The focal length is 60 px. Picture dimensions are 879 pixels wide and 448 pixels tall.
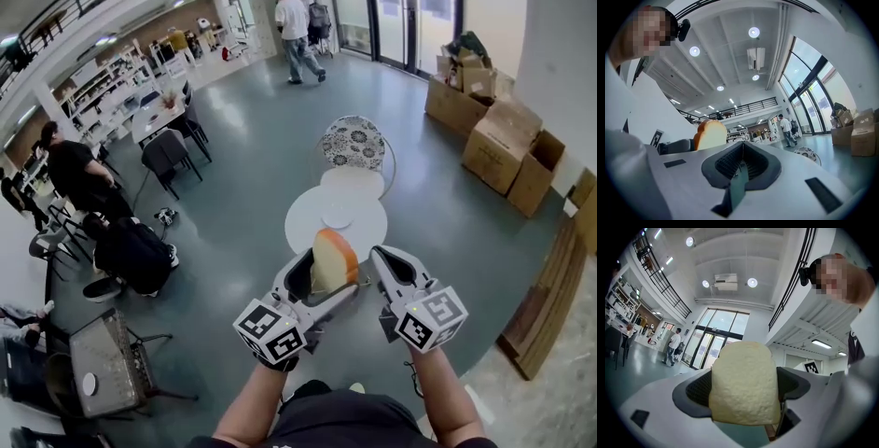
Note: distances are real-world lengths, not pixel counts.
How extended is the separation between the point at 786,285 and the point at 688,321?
249.44 inches

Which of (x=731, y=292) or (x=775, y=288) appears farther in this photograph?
(x=731, y=292)

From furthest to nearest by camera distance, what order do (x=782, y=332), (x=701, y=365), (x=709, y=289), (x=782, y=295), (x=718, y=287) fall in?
(x=709, y=289)
(x=718, y=287)
(x=701, y=365)
(x=782, y=295)
(x=782, y=332)

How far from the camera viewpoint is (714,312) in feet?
14.760

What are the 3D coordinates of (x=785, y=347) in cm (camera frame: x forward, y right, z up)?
(296.5, 223.4, -51.2)

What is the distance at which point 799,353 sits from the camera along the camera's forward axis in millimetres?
2859

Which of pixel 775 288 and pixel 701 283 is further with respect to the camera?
pixel 701 283

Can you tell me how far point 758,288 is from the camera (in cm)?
350.1

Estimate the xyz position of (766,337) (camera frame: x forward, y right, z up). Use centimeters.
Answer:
(304.0, 114.2, 0.0)

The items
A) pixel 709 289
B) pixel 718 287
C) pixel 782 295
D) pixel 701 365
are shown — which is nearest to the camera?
pixel 782 295

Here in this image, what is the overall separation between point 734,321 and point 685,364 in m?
4.151

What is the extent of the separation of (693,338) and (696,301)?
3.206 metres

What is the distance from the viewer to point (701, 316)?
4285 mm

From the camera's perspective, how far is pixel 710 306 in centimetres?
442.6

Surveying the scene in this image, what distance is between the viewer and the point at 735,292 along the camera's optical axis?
4.235m

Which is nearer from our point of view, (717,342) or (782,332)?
(782,332)

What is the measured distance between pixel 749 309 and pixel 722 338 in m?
2.597

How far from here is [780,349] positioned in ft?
9.862

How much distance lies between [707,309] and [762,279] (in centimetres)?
453.1

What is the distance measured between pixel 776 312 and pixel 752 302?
1777 mm

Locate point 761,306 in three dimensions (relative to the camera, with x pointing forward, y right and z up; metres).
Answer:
(3.753, 1.148, 1.914)

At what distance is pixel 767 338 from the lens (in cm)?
272.5

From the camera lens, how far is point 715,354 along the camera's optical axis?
3319 mm
